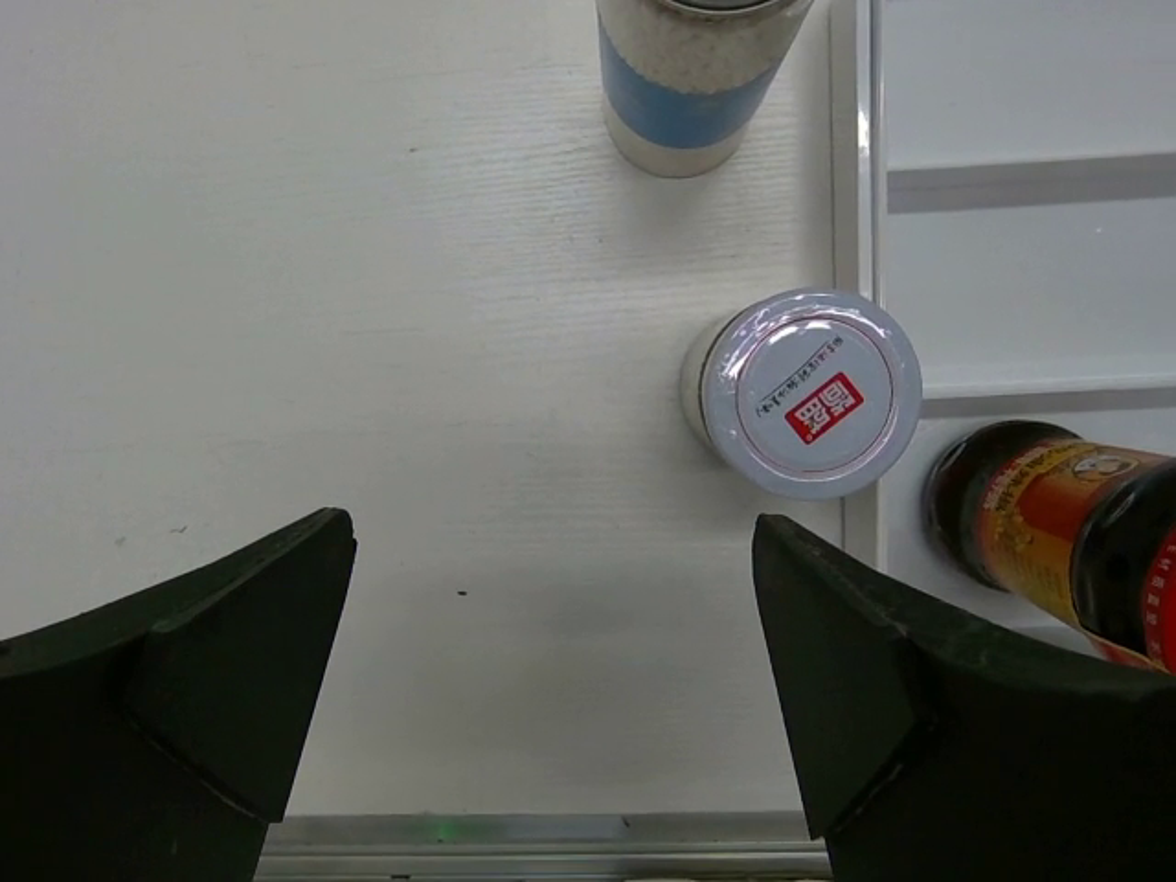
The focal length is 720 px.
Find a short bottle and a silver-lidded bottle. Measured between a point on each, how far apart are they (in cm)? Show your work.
Short bottle: pixel (1059, 519), depth ≈ 20.5 cm
Silver-lidded bottle: pixel (688, 65), depth ≈ 18.2 cm
Difference across the image ≈ 16.1 cm
Depth difference = 20.5 - 18.2 = 2.3 cm
Distance = √(difference across the image² + depth difference²) = √(16.1² + 2.3²) = 16.3 cm
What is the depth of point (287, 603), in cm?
12.0
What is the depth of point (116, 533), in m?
0.324
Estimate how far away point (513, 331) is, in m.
0.301
